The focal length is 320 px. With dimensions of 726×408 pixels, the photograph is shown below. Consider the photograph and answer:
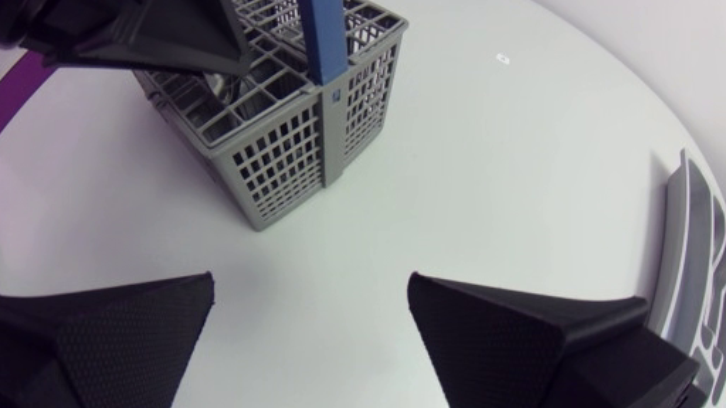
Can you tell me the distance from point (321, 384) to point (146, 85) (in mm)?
224

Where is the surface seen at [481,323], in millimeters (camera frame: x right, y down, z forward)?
(31, 30, 75)

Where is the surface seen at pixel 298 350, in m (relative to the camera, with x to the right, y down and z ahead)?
(-0.042, 0.103, 0.206)

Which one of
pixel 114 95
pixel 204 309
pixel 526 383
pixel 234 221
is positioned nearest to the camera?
pixel 526 383

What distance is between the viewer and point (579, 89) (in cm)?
35.6

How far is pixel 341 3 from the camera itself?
120 mm

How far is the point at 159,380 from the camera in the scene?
0.065 meters

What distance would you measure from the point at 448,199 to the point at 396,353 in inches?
5.13

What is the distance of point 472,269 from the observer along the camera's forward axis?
0.241m

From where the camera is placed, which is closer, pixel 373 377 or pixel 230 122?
pixel 230 122

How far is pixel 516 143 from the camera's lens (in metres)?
0.299

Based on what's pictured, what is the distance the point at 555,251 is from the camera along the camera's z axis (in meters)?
0.254

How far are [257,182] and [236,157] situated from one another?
31mm

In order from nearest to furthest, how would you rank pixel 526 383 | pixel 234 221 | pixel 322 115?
pixel 526 383 < pixel 322 115 < pixel 234 221

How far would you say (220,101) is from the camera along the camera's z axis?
0.459 ft

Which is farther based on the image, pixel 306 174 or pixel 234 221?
pixel 234 221

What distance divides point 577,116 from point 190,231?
44.4 centimetres

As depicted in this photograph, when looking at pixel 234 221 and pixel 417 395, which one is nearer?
pixel 417 395

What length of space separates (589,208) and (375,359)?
25.8 centimetres

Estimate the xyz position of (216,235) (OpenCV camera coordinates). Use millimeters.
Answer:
(-115, 26, 235)

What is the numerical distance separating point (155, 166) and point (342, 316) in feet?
0.710

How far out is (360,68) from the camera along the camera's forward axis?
0.549 ft

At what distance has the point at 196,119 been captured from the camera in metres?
0.140
